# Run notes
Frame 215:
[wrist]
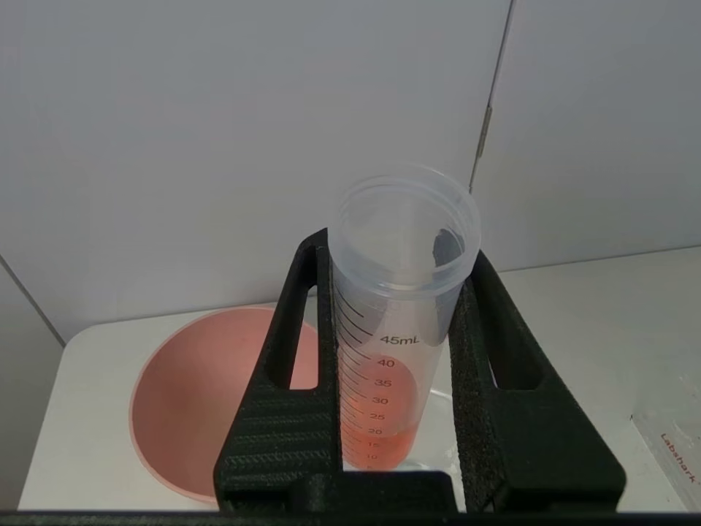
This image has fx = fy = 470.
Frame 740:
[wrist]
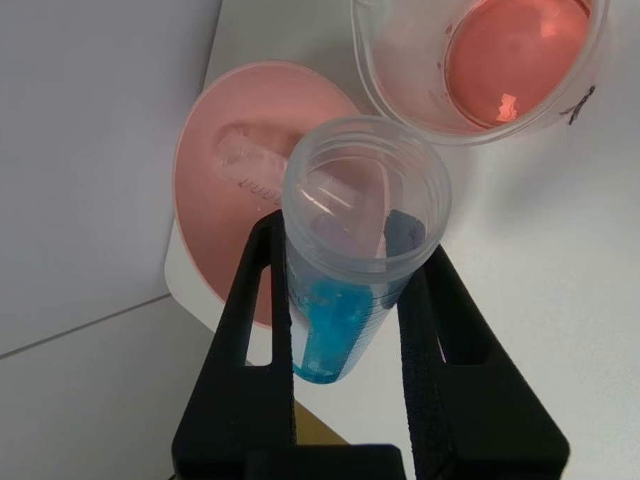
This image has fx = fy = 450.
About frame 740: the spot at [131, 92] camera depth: 30.7 cm
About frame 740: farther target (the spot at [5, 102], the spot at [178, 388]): the spot at [178, 388]
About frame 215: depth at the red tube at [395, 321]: 10.4 cm
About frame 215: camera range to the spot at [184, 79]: 30.4 cm
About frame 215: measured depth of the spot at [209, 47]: 29.3 cm
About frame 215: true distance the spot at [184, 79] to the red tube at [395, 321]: 26.8 cm
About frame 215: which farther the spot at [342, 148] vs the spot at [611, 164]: the spot at [611, 164]
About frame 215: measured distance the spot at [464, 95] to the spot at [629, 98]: 14.4 cm
